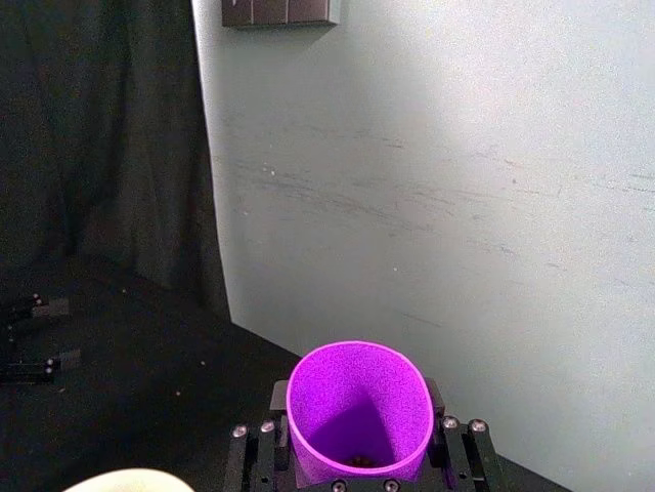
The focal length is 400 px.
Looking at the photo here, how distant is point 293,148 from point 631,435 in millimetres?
786

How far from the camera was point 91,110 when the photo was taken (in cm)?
80.9

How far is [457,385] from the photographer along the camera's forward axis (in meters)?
0.791

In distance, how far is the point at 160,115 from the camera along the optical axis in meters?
0.869

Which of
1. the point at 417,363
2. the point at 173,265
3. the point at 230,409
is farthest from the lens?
the point at 173,265

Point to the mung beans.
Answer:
(358, 460)

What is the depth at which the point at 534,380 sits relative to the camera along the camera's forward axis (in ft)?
2.295

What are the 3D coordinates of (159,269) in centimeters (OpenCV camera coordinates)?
(-40.7, 5.5, 97.6)

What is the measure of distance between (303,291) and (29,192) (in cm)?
59.4

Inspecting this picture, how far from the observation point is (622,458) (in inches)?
25.75

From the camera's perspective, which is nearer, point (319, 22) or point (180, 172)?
point (319, 22)

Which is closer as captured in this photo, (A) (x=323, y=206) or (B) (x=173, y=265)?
(A) (x=323, y=206)

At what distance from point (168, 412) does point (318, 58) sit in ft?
2.135

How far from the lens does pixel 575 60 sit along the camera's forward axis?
54.5cm

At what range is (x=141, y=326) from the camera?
62.7 centimetres

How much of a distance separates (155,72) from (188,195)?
26.7 centimetres

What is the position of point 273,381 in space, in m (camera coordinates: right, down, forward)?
(-0.069, 0.177, 0.526)

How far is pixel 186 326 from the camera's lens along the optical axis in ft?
2.074
